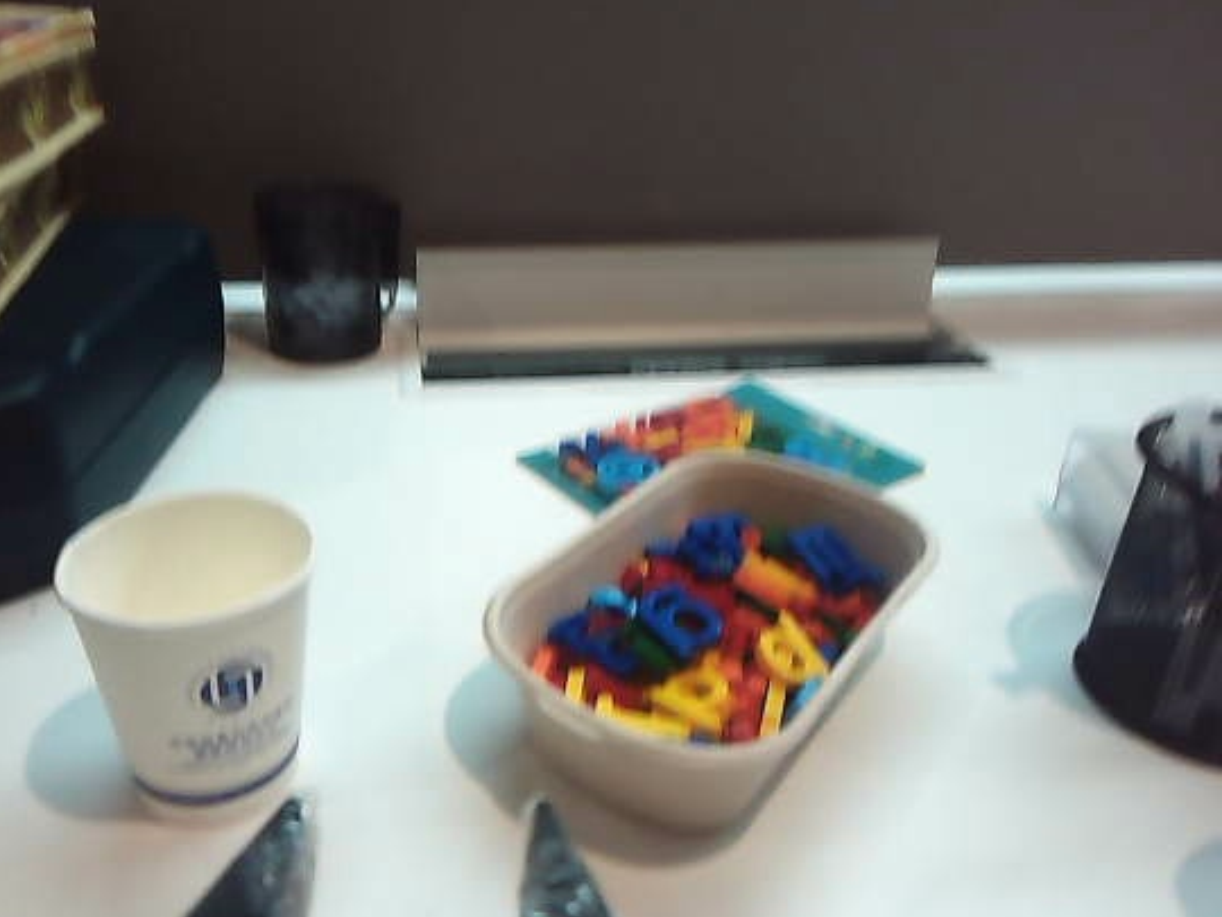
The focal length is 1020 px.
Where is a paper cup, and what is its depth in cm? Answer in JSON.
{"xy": [195, 653], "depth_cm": 28.8}
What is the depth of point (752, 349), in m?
0.693
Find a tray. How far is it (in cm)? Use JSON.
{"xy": [557, 644], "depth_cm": 36.8}
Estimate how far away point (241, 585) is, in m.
0.345
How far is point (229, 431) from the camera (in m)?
0.571
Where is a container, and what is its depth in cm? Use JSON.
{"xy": [1159, 585], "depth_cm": 36.1}
